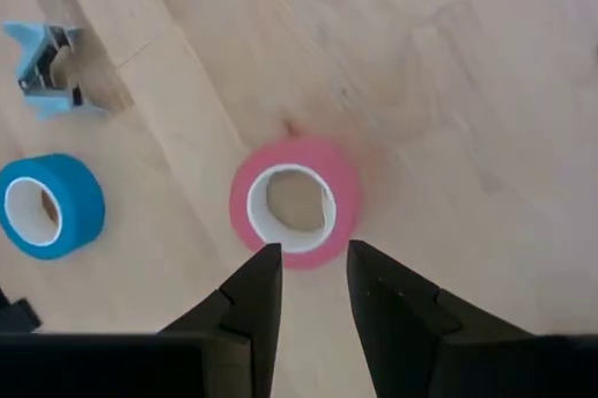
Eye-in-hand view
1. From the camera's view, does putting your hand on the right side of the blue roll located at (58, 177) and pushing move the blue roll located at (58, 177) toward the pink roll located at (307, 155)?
no
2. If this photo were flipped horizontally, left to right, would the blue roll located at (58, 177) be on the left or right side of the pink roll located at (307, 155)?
right
